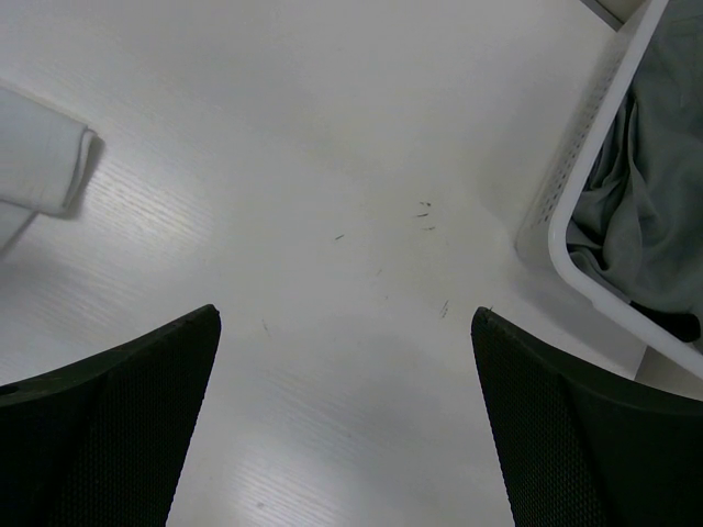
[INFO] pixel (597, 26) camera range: 45.9 cm
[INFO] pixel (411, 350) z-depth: 38.6 cm
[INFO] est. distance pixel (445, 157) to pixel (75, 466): 37.7 cm
